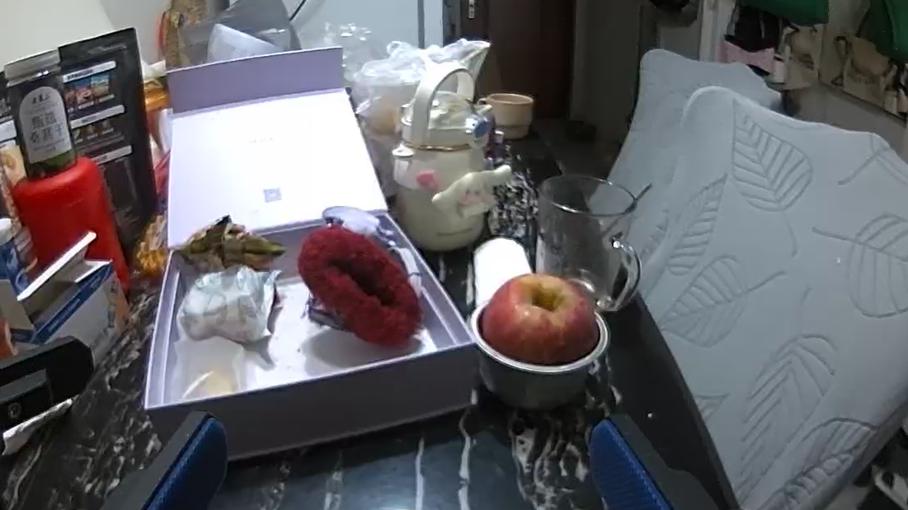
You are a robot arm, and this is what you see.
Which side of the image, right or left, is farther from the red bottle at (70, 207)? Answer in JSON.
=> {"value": "right"}
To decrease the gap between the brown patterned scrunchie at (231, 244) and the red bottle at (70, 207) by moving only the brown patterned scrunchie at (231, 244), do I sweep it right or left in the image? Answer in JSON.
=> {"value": "left"}
